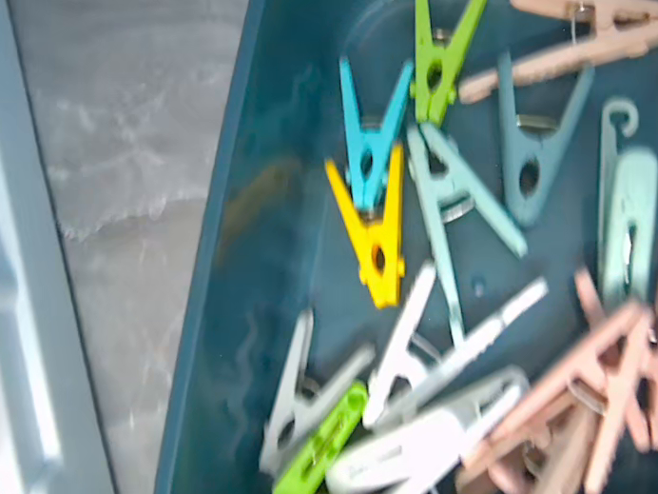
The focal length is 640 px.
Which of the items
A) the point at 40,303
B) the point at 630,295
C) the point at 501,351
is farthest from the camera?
the point at 40,303

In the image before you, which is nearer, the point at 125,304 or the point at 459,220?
the point at 459,220

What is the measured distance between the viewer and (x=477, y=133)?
0.796ft

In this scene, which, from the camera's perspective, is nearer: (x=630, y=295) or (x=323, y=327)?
(x=630, y=295)

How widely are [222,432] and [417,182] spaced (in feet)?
0.351

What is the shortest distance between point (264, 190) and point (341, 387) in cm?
7.3

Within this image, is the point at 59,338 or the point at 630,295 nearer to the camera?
the point at 630,295

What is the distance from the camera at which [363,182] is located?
0.242 meters

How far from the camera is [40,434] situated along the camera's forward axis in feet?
0.778

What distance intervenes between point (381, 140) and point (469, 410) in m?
0.097

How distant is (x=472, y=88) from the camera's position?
237 millimetres

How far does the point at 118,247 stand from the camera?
0.277 meters

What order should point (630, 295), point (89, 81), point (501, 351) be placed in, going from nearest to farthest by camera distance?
point (630, 295), point (501, 351), point (89, 81)

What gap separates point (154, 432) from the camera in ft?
0.859

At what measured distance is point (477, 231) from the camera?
9.33 inches

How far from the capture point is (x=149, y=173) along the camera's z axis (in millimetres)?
279

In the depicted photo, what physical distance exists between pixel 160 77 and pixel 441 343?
0.161 meters

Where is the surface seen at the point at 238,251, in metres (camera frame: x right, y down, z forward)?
(-0.029, 0.002, 0.210)

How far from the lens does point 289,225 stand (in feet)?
0.799

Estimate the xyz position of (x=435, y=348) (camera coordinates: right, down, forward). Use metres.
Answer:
(0.040, 0.035, 0.232)

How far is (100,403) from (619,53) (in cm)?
23.9

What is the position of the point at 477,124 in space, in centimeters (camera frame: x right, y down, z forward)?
(5.8, -4.4, 24.3)

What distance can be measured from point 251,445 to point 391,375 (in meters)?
0.055
